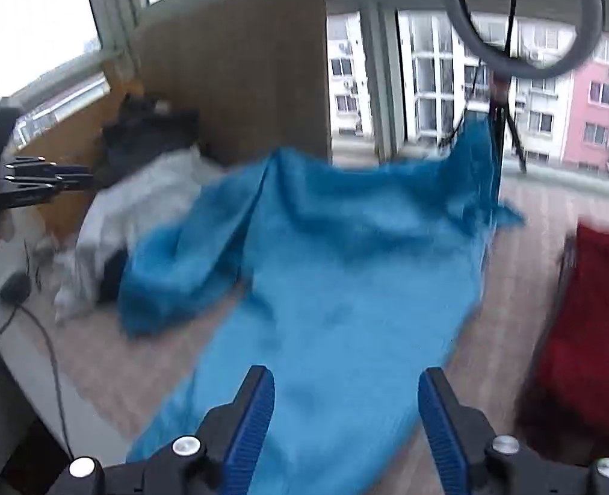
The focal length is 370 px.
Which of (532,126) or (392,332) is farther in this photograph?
(532,126)

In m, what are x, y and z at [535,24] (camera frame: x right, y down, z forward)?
(0.367, -0.384, 0.446)

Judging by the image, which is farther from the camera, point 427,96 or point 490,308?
point 427,96

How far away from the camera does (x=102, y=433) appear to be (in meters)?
0.390

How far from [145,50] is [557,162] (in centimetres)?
100.3

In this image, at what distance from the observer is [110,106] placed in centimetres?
88.0

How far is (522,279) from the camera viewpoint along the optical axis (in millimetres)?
440

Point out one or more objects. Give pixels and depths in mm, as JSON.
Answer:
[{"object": "brown wooden panel", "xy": [248, 70], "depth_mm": 691}, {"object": "blue garment", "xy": [344, 311], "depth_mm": 435}]

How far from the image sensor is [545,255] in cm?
46.2

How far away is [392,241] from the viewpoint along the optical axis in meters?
0.495

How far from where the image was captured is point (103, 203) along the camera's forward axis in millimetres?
634

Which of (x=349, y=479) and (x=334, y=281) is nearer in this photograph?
(x=349, y=479)

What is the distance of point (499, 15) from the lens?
0.465 meters

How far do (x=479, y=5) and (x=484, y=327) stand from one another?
0.500 m

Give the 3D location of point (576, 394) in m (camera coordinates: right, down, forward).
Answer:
(0.239, 0.127, 0.244)

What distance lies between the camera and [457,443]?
0.238 feet

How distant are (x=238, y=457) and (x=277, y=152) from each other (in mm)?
596
